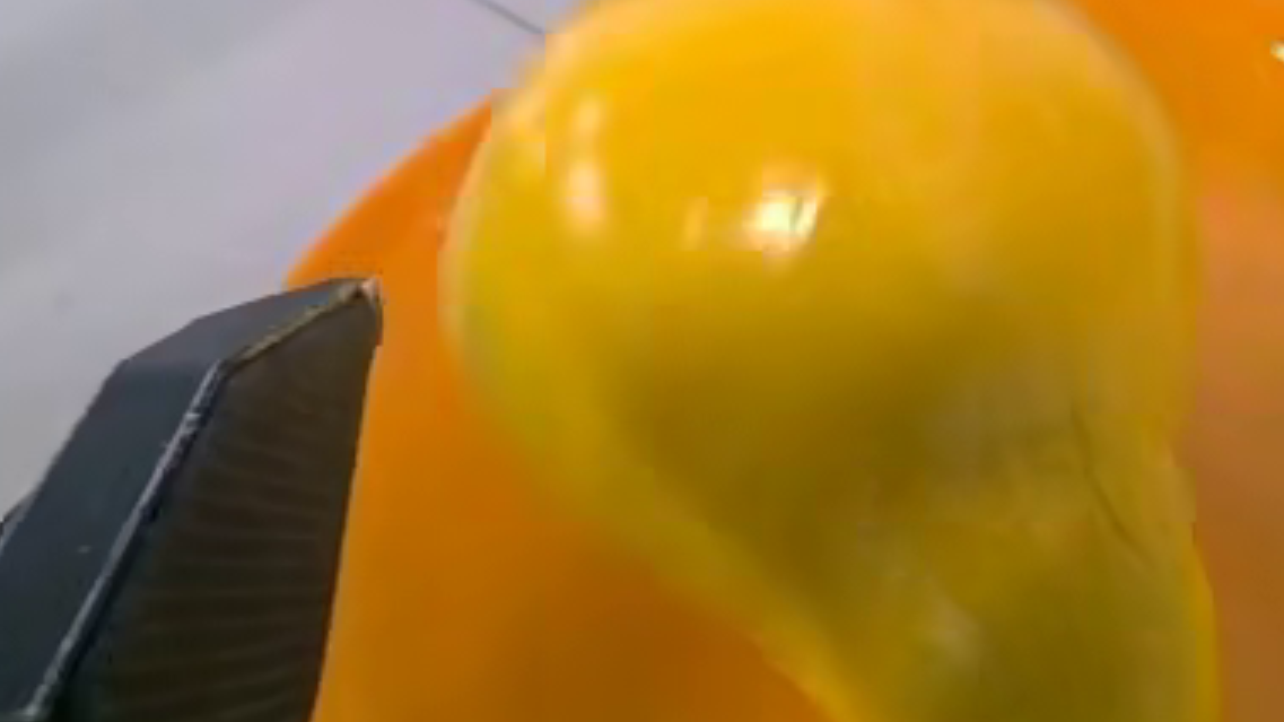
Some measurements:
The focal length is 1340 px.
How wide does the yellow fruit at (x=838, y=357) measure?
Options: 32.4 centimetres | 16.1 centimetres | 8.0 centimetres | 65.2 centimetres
8.0 centimetres
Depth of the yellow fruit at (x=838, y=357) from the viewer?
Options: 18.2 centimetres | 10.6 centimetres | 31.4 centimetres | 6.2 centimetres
10.6 centimetres
